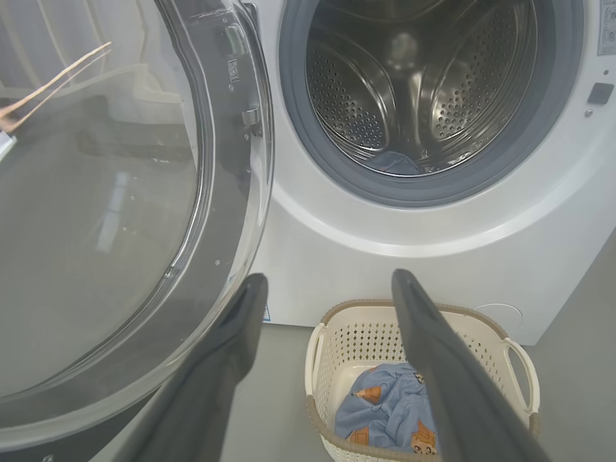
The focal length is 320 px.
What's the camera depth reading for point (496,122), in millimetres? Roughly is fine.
364 mm.
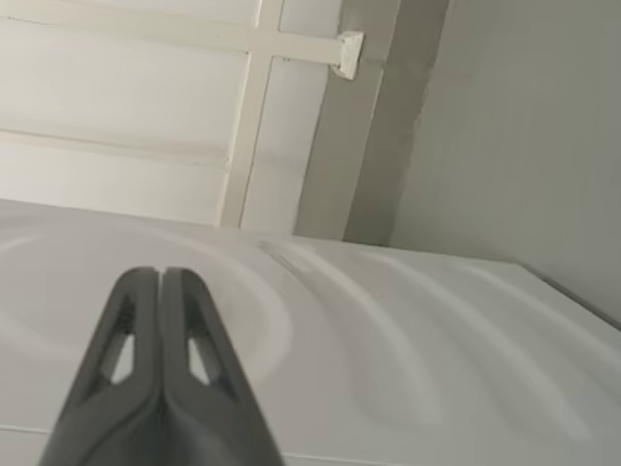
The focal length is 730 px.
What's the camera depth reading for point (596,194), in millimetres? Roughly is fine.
727 mm.
